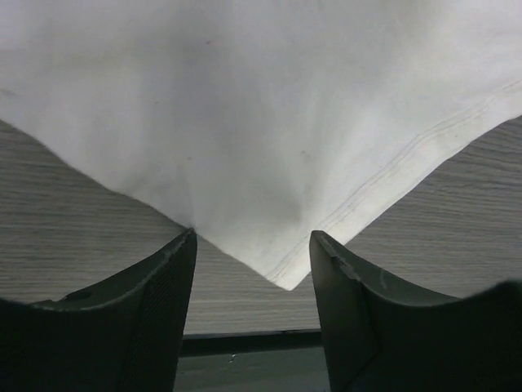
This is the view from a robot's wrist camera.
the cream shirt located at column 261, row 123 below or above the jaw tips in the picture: above
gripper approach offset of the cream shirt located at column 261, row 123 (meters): 0.02
